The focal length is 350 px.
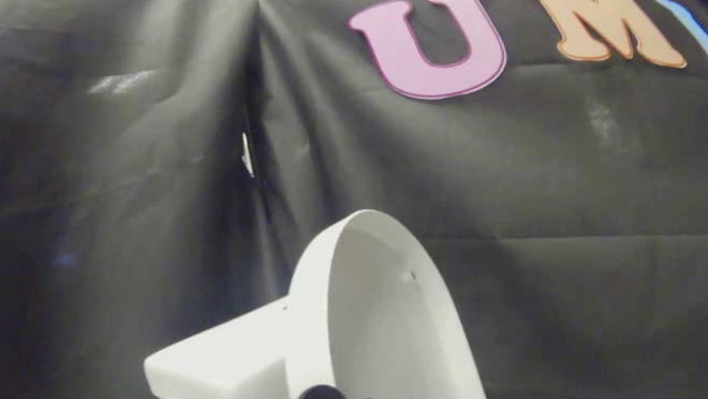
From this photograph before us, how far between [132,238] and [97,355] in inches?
8.52

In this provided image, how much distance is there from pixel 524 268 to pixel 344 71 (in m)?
0.630

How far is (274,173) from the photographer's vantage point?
718mm

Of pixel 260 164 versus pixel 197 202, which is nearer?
pixel 197 202

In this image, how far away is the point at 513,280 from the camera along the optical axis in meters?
0.621

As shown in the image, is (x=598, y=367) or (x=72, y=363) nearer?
(x=72, y=363)

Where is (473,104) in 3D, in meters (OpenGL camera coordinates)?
(0.241, 0.232, -0.671)

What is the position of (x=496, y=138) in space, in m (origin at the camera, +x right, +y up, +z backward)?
(0.276, 0.149, -0.650)

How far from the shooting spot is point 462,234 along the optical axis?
0.677 metres

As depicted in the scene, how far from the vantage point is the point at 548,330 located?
575 mm

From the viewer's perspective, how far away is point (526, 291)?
606 millimetres

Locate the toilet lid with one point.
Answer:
(373,310)

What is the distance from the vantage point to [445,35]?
69.1 cm

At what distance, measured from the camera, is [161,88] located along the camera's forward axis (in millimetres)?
593

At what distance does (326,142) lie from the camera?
77.9 cm

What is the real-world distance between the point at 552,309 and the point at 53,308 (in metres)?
0.866

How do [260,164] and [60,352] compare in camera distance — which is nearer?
[60,352]

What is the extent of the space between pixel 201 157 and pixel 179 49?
0.328 meters
